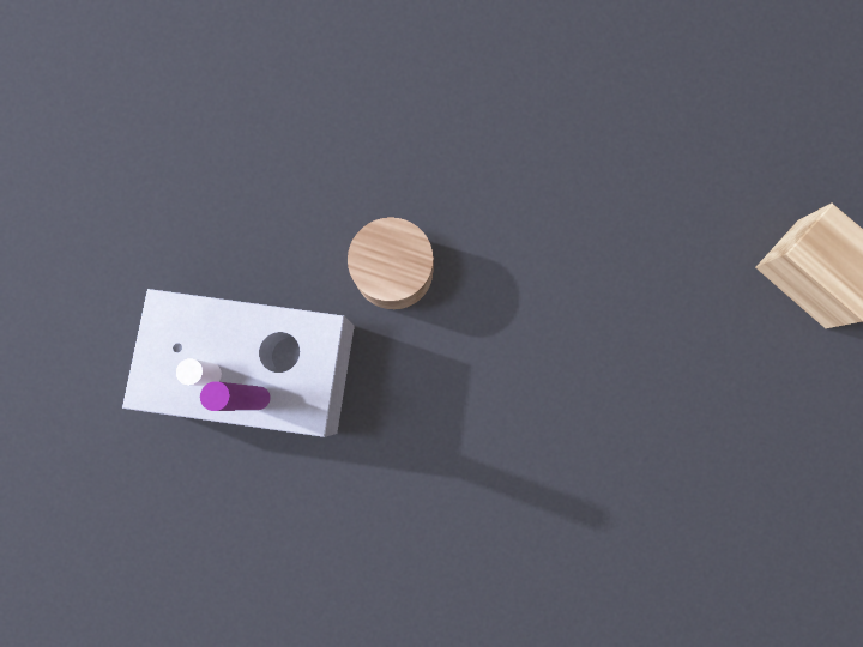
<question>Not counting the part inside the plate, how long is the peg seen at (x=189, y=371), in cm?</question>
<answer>2</answer>
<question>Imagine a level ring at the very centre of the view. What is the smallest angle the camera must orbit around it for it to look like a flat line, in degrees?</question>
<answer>82</answer>
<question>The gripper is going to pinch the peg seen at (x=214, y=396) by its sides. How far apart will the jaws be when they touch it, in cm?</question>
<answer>1</answer>
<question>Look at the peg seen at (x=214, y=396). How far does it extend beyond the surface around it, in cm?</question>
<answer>5</answer>
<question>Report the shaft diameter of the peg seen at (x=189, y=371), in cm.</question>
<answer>1</answer>
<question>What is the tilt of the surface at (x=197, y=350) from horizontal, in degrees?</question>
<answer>0</answer>
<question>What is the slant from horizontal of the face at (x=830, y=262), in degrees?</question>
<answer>0</answer>
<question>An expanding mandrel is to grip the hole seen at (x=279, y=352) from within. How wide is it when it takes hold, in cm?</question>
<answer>2</answer>
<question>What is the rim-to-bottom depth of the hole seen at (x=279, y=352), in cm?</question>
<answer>2</answer>
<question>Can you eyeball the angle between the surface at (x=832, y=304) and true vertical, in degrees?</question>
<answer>0</answer>
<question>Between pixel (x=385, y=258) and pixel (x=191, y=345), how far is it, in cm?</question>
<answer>10</answer>
